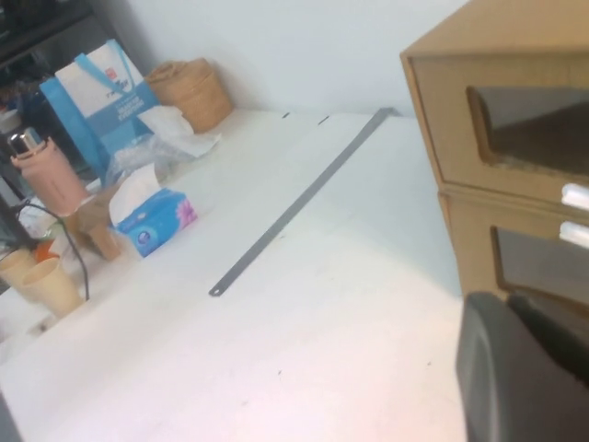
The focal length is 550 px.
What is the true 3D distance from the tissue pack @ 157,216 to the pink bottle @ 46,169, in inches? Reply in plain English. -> The tissue pack @ 157,216 and the pink bottle @ 46,169 sit about 18.0 inches from each other.
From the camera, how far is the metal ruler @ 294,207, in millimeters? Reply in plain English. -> The metal ruler @ 294,207 sits 944 millimeters from the camera.
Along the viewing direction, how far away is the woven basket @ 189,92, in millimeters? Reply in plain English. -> From where the picture was taken, the woven basket @ 189,92 is about 1434 millimeters away.
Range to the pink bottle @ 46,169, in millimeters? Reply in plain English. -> Seen from the camera, the pink bottle @ 46,169 lies at a depth of 1310 millimeters.
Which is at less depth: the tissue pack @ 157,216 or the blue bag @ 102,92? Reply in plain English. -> Of the tissue pack @ 157,216 and the blue bag @ 102,92, the lower depth value goes to the tissue pack.
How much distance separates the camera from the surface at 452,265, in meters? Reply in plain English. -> Measured from the camera, the surface at 452,265 is 0.671 meters away.
